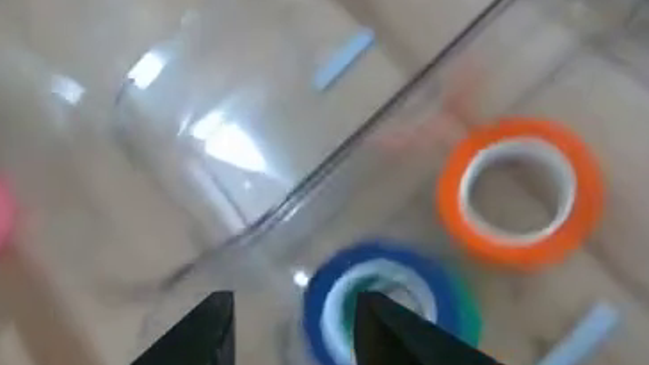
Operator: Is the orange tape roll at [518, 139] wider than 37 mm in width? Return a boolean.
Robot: True
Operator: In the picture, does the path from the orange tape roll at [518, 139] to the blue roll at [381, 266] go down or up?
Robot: Down
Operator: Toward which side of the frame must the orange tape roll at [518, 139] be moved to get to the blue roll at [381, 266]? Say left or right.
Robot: Left
